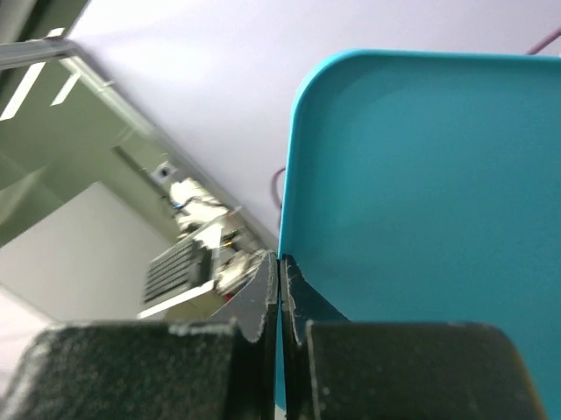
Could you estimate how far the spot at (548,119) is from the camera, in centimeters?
about 12.8 centimeters

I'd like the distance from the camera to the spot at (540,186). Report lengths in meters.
about 0.139 meters

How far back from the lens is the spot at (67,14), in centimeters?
about 155.2 centimeters

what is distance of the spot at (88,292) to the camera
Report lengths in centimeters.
about 156.0 centimeters

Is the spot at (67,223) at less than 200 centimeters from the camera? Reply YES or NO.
YES

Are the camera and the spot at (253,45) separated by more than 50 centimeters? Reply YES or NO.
YES

